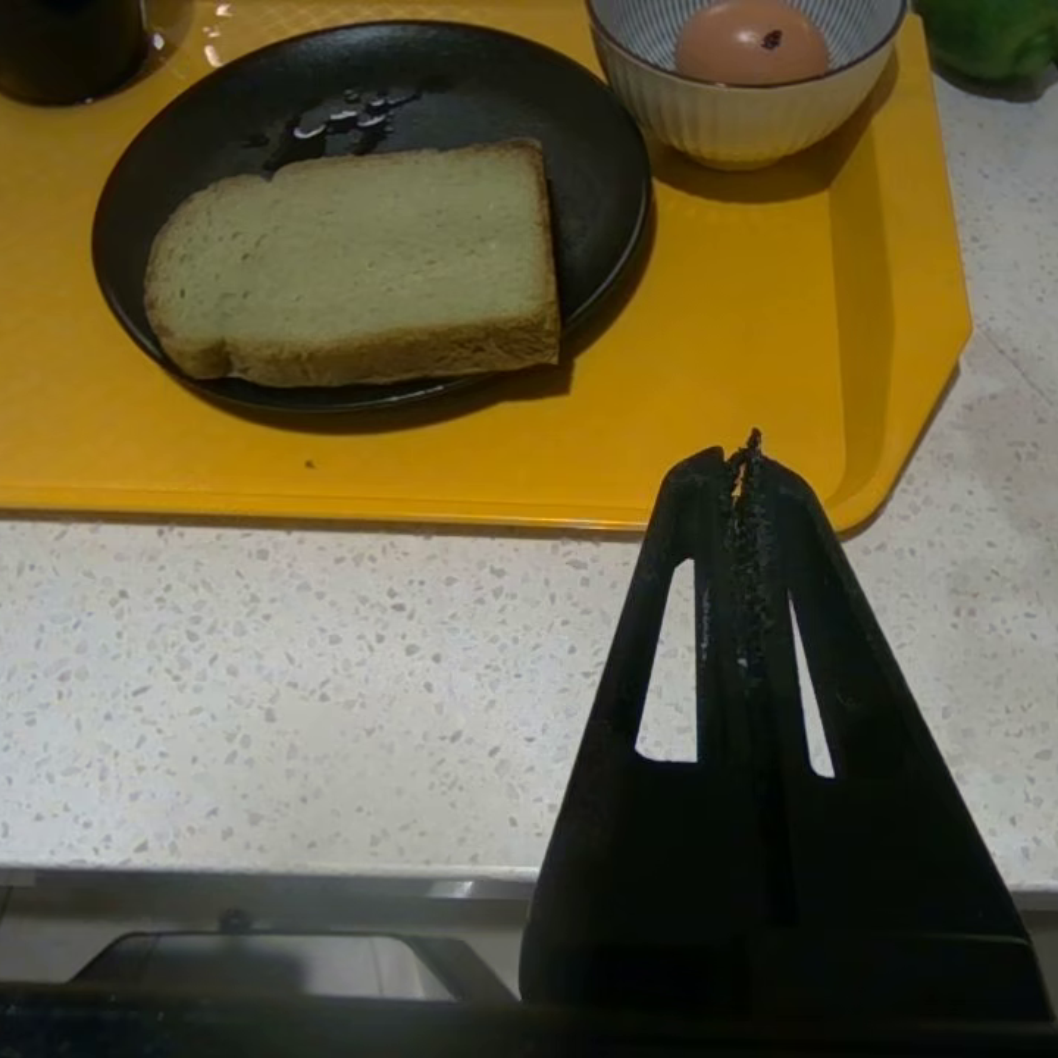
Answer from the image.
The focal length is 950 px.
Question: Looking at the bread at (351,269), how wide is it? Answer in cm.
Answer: Close to 13.5 cm.

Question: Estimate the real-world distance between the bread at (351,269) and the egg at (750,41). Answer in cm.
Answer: About 17.0 cm apart.

